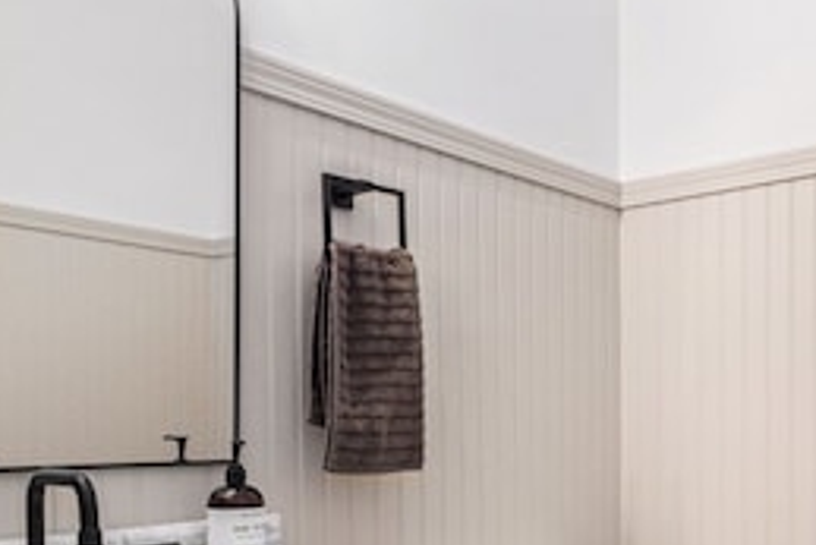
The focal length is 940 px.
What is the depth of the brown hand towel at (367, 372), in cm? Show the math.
Edge pixels: (367, 245), (367, 475)
Actual size ≈ 36.7 cm
Apparent size = 475 - 245 = 230 px
Distance from the camera = focal length × actual size / apparent size = 940 × 36.7 / 230 = 150.0 cm
